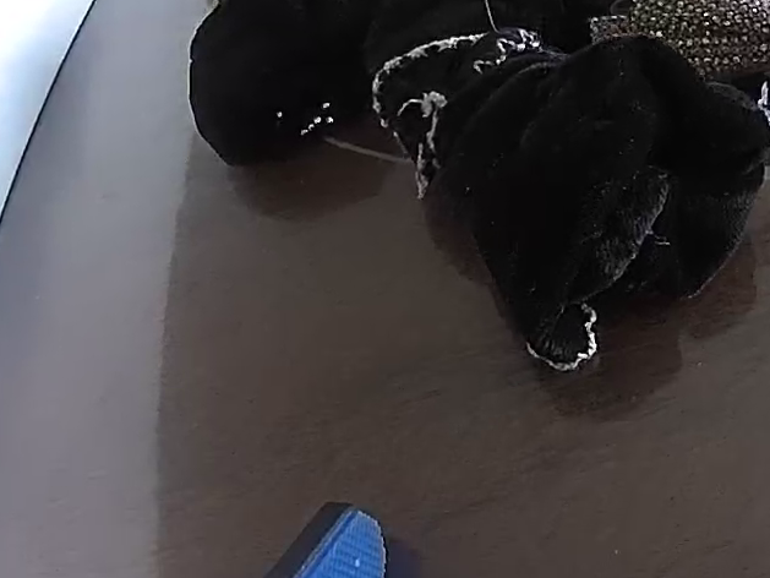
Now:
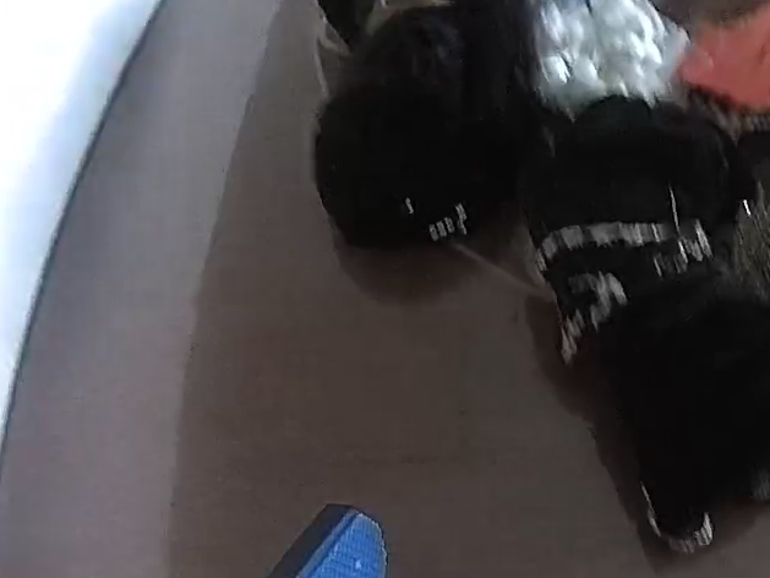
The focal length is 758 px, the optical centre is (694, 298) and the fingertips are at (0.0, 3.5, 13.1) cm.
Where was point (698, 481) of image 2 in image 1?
[535, 269]
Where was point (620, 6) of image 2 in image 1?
out of view
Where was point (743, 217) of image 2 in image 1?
[594, 31]
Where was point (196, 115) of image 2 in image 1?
[121, 121]
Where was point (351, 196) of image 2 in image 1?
[223, 120]
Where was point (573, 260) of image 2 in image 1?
[397, 86]
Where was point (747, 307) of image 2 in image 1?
[552, 70]
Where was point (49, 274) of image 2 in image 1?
out of view
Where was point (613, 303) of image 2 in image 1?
[437, 111]
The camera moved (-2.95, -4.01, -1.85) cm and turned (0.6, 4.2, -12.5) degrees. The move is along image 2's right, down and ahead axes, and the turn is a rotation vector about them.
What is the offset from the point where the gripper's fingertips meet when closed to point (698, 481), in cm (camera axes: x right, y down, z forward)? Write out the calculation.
In image 1: (535, 269)
Lens distortion: small
Corrected for the turn = (535, 269) rotated by (-0.6, -4.2, 12.5) degrees = (486, 236)
Disparity in y = 236 - 481 = -245 px
Pixels from centre = 236 - 298 = -62 px
Depth = (focal length × move down - pixels from centre × move ahead) / disparity = (758 × (-4.01) - (-62) × (-1.85)) / (-245) = (-3039.58 - 114.7) / (-245) = -3154.28 / (-245) = 12.9 cm
Right of the camera = (x - centre x) × depth / focal length = (698 - 694) × 12.9 / 758 = 0.1 cm
Down from the camera = (y - centre y) × depth / focal length = (481 - 298) × 12.9 / 758 = 3.1 cm
Offset = (right, down, depth) - fingertips = (0.1, 3.1, 12.9) - (0.0, 3.5, 13.1) = (0.1, -0.4, -0.2) cm
Between the fingers? yes
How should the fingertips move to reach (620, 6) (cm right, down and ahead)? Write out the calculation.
In image 1: out of view, so can't triangulate
Depth by eye ≈ 17.9 cm
Right of the camera ≈ -1.9 cm
Down from the camera ≈ -7.3 cm
Offset = (right, down, depth) - fingertips = (-1.9, -7.3, 17.9) - (0.0, 3.5, 13.1) = (-1.9, -10.8, 4.8) cm
Between the fingers? no
